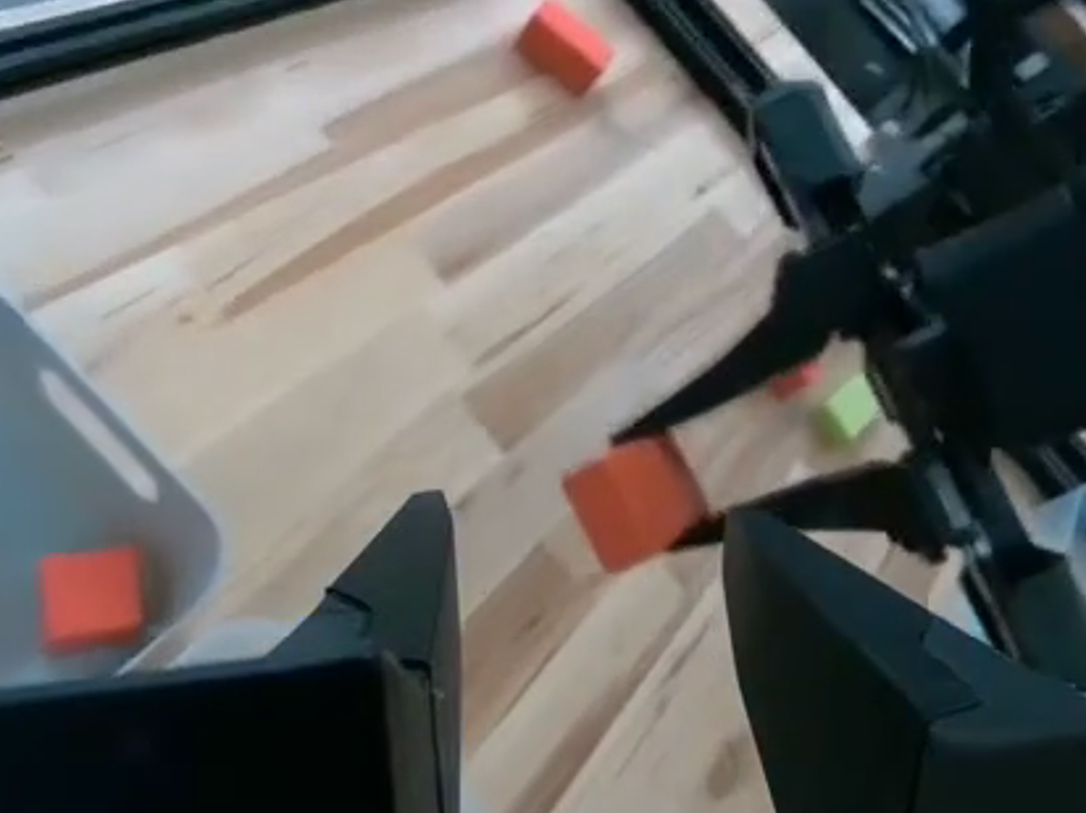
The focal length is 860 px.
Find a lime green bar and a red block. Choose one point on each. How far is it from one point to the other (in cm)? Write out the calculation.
Lime green bar: at (848, 411), depth: about 59.8 cm
Red block: at (88, 580), depth: about 30.0 cm
Offset in the image plane: about 36.9 cm
Depth offset = 59.8 - 30.0 = 29.8 cm
Straight-line distance = sqrt(offset in the image plane^2 + depth offset^2) = sqrt(36.9^2 + 29.8^2) = 47.4 cm
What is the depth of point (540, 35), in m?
0.585
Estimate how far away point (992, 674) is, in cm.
6.5
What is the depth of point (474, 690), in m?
0.389
